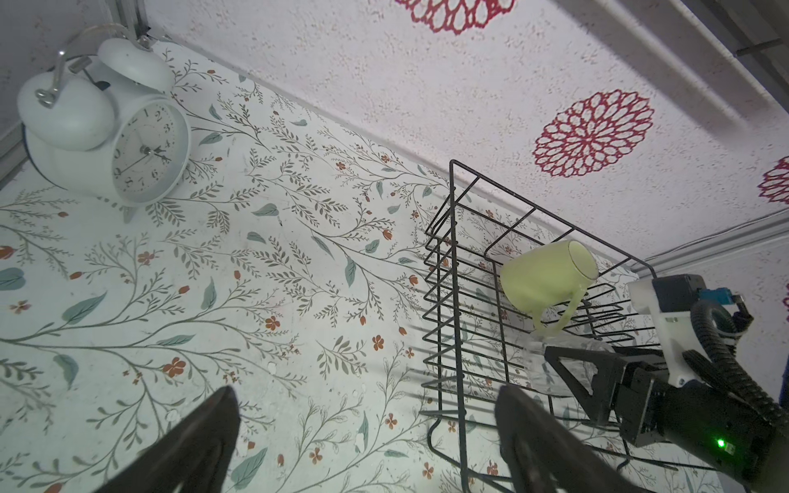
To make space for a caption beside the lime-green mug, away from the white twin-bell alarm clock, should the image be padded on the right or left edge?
Right.
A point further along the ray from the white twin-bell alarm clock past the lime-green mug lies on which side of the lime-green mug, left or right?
Right.
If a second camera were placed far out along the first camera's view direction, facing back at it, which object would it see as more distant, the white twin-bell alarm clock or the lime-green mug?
The white twin-bell alarm clock.
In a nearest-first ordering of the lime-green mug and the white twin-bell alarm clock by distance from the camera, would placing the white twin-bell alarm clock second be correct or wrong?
Wrong.
